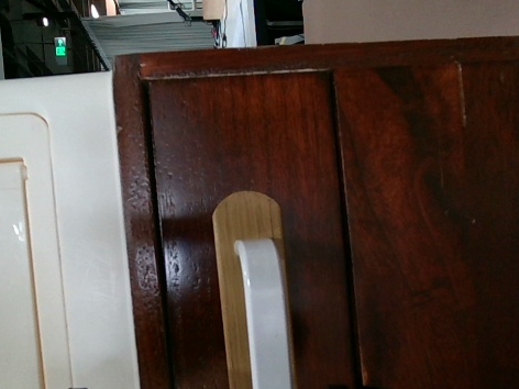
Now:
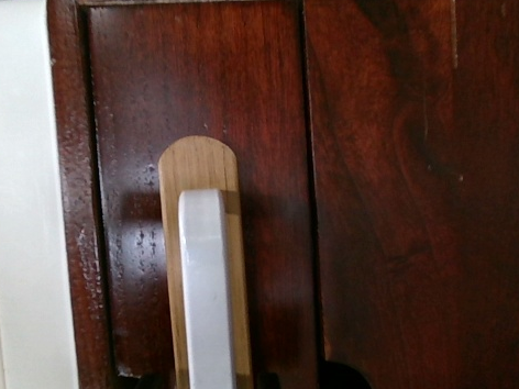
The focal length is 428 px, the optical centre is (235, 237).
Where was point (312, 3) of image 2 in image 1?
[342, 75]
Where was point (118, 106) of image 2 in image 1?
[175, 166]
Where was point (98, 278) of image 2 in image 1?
[160, 319]
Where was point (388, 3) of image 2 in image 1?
[406, 74]
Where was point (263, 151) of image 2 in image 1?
[303, 202]
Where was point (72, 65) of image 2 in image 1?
[135, 131]
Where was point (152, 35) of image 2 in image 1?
[205, 105]
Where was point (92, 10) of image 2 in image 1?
[152, 84]
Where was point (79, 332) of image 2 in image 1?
[143, 367]
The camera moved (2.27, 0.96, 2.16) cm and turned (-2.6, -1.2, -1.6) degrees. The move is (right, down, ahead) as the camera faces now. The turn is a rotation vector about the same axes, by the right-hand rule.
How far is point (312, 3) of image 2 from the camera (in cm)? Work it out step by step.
In image 1: (342, 75)
Lens distortion: small
With the camera's turn undone = (342, 75) rotated by (2.6, 1.2, 1.6) degrees = (359, 55)
Shift in y = 55 − 3 = 52 px
Pixels from centre = 55 − 237 = -182 px
Depth = (focal length × move down − pixels from centre × move ahead) / shift = (428 × 0.96 − (-182) × 2.16) / 52 = (410.88 − (-393.12)) / 52 = 804 / 52 = 15.5 cm
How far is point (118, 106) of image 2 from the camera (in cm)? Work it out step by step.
In image 1: (175, 166)
Lens distortion: small
With the camera's turn undone = (175, 166) rotated by (2.6, 1.2, 1.6) degrees = (186, 145)
Shift in x = 186 − 118 = 68 px
Pixels from centre = 186 − 235 = -49 px
Depth = (focal length × move right − pixels from centre × move ahead) / shift = (428 × 2.27 − (-49) × 2.16) / 68 = (971.56 − (-105.84)) / 68 = 1077.4 / 68 = 15.8 cm
